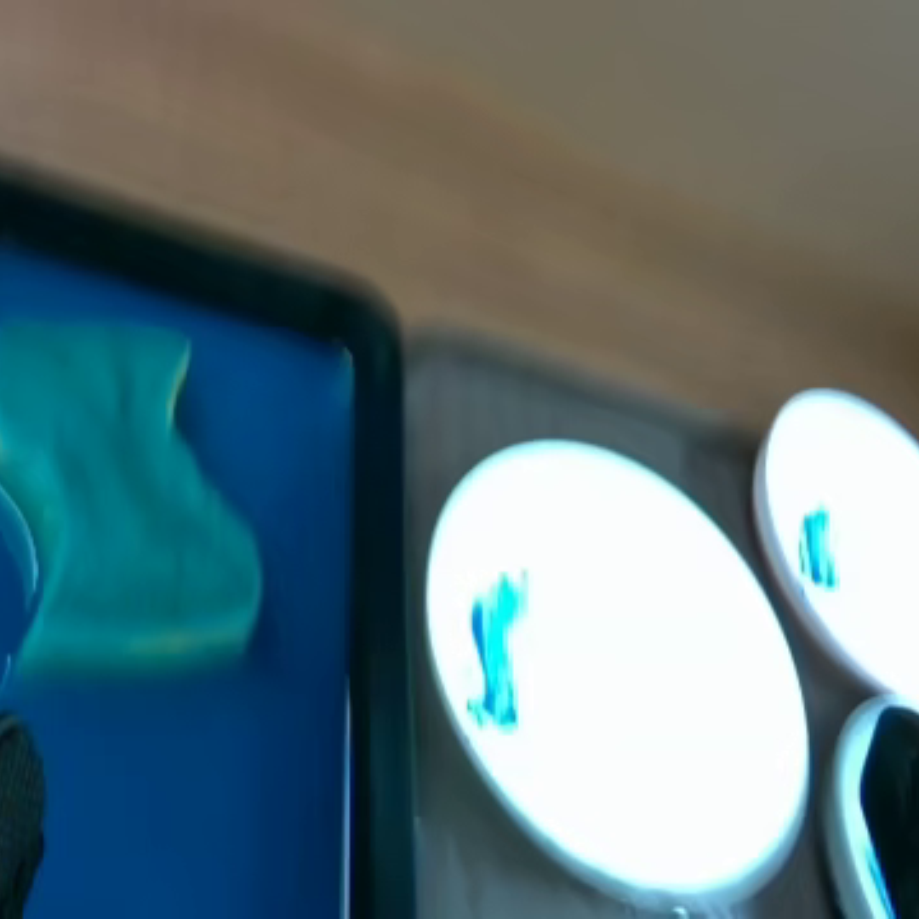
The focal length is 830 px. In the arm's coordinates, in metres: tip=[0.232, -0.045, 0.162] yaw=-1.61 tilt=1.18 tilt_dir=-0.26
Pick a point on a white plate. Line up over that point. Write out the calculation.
White plate: at (642, 744)
Spot straight below the gripper: below the image
Error right in the image: about 0.179 m
Error up in the image: about 0.086 m
Image right, in the arm's axes = (cos(yaw), sin(yaw)) = (cos(-1.61), sin(-1.61)) = (-0.039, -0.999)
Image up, in the arm's axes = (-sin(yaw), cos(yaw)) = (0.999, -0.039)
Move = error right * image right + error up * image up = 0.179 * (-0.039, -0.999) + 0.086 * (0.999, -0.039) = (0.079, -0.182) m
New position = tip + move = (0.232, -0.045) + (0.079, -0.182) = (0.311, -0.227) m
Length of the move = sqrt(0.079^2 + (-0.182)^2) = 0.198 m
Lined up before the move (within 0.02 m)? 0.198 >= 0.02, so no
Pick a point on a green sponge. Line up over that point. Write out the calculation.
Green sponge: at (126, 534)
Spot straight below the gripper: below the image
Error right in the image: about -0.034 m
Error up in the image: about 0.104 m
Image right, in the arm's axes = (cos(yaw), sin(yaw)) = (cos(-1.61), sin(-1.61)) = (-0.039, -0.999)
Image up, in the arm's axes = (-sin(yaw), cos(yaw)) = (0.999, -0.039)
Move = error right * image right + error up * image up = -0.034 * (-0.039, -0.999) + 0.104 * (0.999, -0.039) = (0.105, 0.030) m
New position = tip + move = (0.232, -0.045) + (0.105, 0.030) = (0.337, -0.015) m
Length of the move = sqrt(0.105^2 + 0.030^2) = 0.109 m
Lined up before the move (within 0.02 m)? 0.109 >= 0.02, so no
